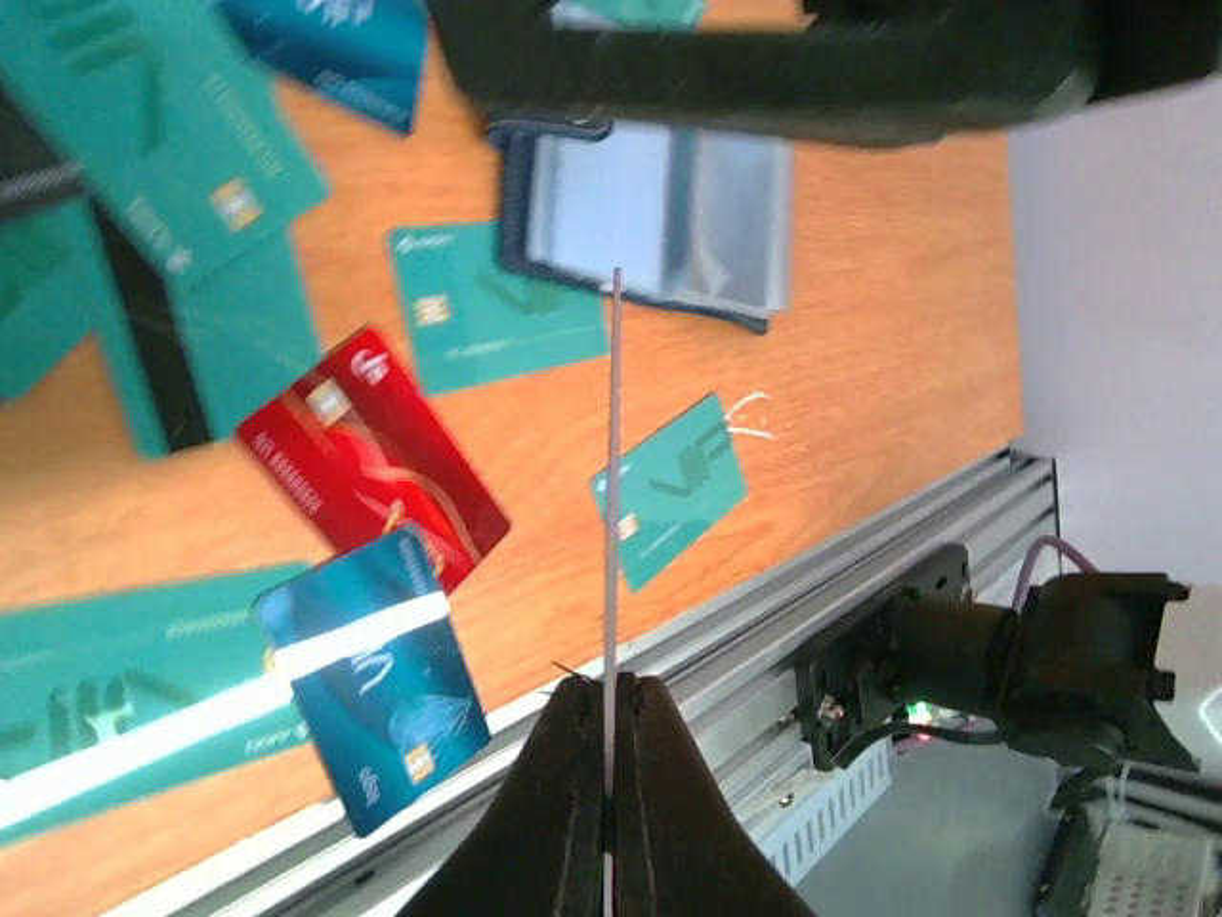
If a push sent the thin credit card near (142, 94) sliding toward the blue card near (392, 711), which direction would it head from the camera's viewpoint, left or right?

right

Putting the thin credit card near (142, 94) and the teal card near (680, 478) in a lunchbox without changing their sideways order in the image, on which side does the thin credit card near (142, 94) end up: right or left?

left

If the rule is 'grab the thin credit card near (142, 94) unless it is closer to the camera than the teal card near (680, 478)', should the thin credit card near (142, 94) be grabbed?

no

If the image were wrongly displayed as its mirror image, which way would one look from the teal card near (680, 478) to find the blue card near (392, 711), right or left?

right

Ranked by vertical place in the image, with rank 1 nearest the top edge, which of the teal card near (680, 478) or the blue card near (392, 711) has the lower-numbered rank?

the teal card

